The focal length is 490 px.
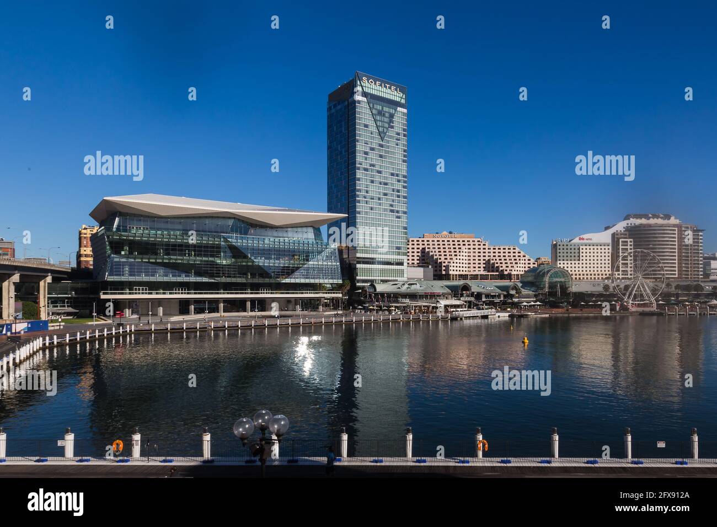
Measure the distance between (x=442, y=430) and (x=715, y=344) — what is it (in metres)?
68.6

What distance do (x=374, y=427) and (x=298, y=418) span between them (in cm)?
555

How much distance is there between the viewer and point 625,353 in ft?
220

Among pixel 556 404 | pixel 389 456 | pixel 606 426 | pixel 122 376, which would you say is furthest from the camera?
pixel 122 376

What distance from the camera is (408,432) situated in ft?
76.6

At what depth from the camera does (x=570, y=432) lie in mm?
31812

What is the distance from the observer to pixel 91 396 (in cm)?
4069

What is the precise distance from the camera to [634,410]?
37156 millimetres

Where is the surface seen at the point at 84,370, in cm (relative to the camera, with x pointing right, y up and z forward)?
(-2914, -1141, 5200)

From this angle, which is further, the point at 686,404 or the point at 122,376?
the point at 122,376

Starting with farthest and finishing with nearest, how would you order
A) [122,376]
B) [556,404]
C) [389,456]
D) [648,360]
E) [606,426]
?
[648,360]
[122,376]
[556,404]
[606,426]
[389,456]

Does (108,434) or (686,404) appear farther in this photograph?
(686,404)

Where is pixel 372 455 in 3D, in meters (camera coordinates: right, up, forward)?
(0.75, -10.29, 26.23)

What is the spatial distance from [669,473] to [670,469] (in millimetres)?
471

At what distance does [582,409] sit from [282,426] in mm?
30758

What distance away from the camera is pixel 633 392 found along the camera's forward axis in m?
43.0

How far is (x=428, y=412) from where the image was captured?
119ft

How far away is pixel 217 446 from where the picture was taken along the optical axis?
28047mm

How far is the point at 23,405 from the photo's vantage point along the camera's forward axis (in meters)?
38.0

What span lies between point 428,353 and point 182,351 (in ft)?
109

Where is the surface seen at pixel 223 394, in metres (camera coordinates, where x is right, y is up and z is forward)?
(-11.51, -11.18, 41.53)

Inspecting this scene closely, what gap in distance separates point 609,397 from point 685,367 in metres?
21.6

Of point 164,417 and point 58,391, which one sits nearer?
point 164,417
